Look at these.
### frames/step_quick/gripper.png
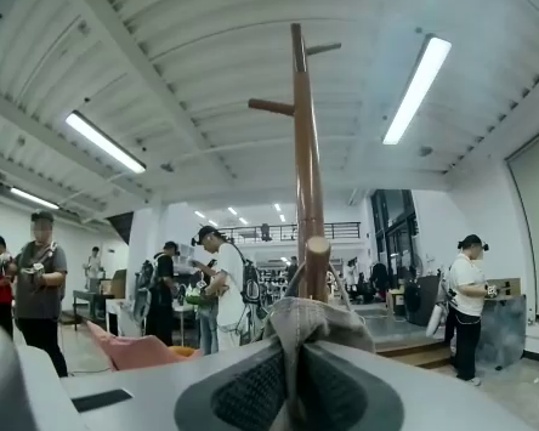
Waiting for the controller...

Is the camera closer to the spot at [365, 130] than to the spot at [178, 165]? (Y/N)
Y
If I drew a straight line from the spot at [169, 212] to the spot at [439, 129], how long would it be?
approximately 17.4ft
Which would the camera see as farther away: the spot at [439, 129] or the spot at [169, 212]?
the spot at [169, 212]
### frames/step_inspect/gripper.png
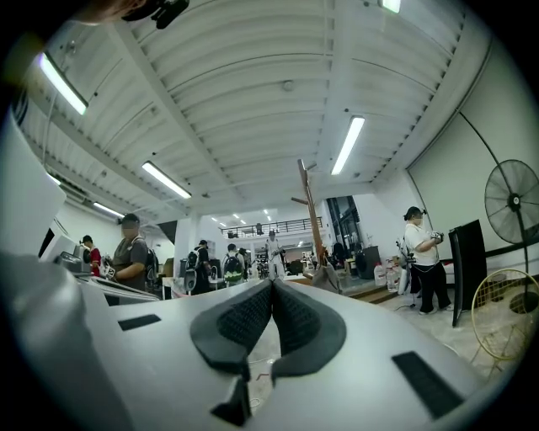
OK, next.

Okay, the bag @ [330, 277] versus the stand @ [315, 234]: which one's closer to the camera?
the bag
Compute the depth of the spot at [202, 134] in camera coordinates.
approximately 5.7ft
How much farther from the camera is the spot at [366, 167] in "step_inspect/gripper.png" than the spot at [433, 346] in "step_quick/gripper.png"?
3.7ft
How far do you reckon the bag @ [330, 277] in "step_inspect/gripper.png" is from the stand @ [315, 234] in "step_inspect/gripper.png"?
approximately 0.7ft
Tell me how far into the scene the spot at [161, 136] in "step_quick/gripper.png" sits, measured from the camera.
approximately 7.9ft
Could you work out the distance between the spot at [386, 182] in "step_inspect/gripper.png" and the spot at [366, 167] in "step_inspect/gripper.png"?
approximately 2.6ft
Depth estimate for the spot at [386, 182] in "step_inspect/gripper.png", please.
approximately 9.2ft
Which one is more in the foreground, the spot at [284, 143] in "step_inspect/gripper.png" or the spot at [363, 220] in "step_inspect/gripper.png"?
the spot at [284, 143] in "step_inspect/gripper.png"
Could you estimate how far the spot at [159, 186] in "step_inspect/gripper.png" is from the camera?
approximately 8.8ft
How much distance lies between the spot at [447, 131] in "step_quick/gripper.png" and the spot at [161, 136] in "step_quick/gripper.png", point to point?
approximately 13.1ft
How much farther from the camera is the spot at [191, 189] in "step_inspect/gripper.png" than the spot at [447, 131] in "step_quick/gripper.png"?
3.9ft
